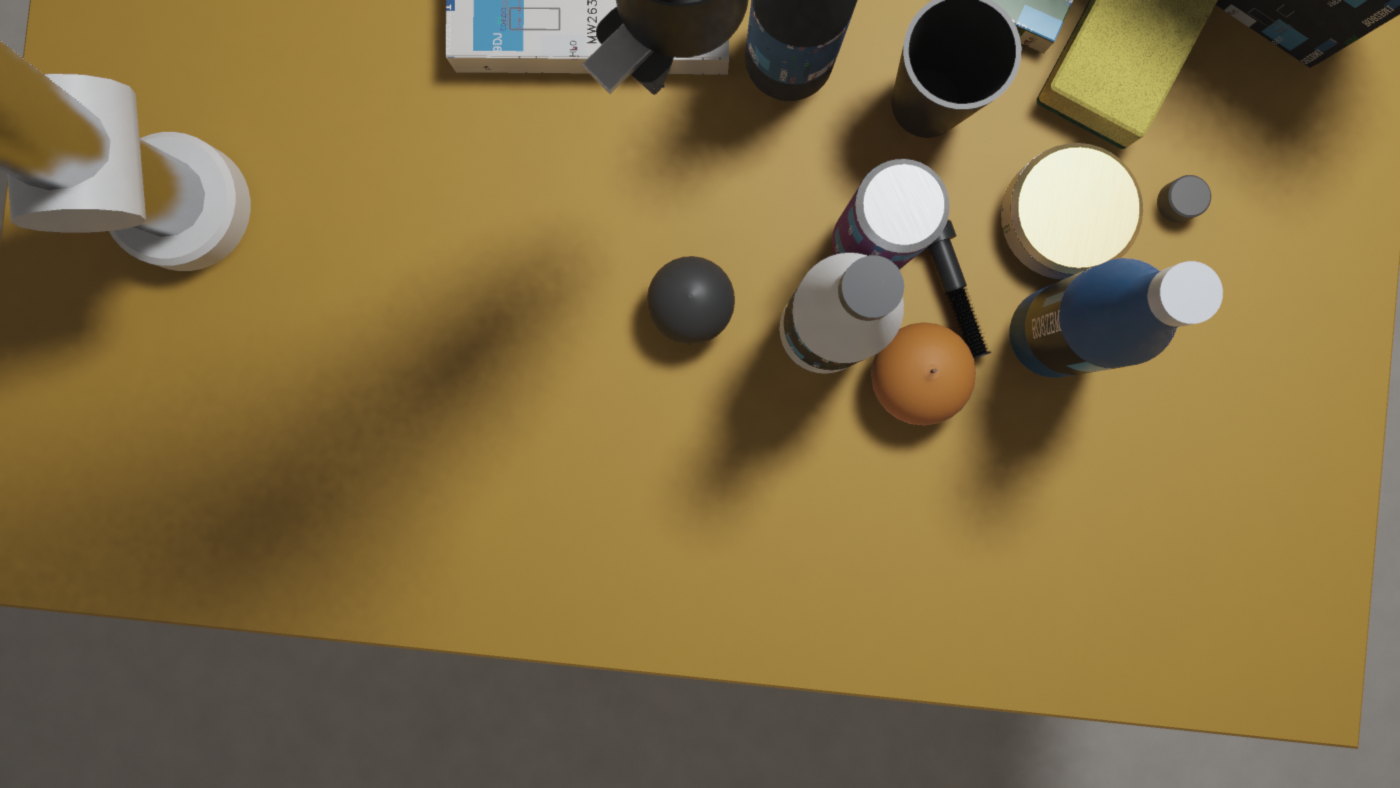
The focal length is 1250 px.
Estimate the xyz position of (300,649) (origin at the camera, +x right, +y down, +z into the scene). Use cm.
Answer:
(-50.7, 32.4, 158.3)

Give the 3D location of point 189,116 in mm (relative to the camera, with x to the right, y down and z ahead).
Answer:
(-341, -185, 834)

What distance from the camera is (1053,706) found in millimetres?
821

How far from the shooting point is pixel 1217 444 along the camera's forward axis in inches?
32.55

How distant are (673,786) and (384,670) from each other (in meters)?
0.395

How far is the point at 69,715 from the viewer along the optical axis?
1.580 metres

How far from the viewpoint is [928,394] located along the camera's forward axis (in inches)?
30.29

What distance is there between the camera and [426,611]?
823 mm

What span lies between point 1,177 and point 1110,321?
148.0cm

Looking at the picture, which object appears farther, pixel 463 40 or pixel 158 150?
pixel 463 40

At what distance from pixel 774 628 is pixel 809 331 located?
235 mm

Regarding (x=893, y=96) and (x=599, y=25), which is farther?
(x=893, y=96)

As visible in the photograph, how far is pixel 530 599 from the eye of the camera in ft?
2.700

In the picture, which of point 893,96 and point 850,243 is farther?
point 893,96

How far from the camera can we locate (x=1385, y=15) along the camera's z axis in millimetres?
737

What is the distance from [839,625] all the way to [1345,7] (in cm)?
49.2

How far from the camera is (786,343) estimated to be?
80.1 cm

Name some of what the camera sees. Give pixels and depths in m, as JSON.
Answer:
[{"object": "can", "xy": [893, 213], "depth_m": 0.697}, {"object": "cup", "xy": [953, 64], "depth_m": 0.812}]
